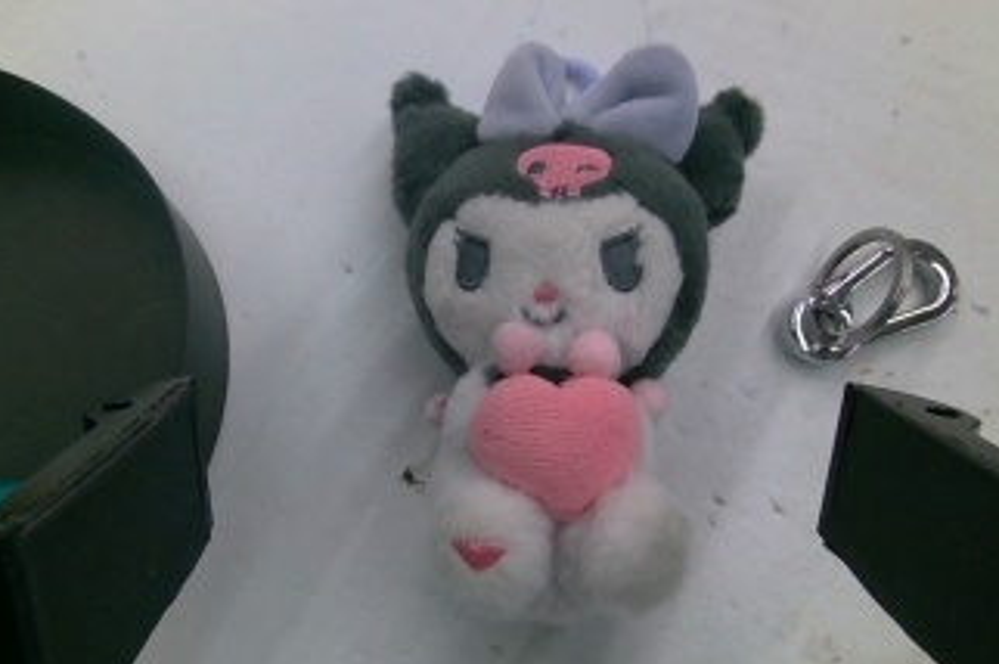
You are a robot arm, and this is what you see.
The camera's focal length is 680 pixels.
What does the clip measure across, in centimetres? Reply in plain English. I'd say 2.5cm.
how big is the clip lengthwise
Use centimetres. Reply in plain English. Roughly 4.5cm.
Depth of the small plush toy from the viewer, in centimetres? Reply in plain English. Its depth is about 13.0cm.
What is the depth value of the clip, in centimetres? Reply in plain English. The depth is 16.8cm.
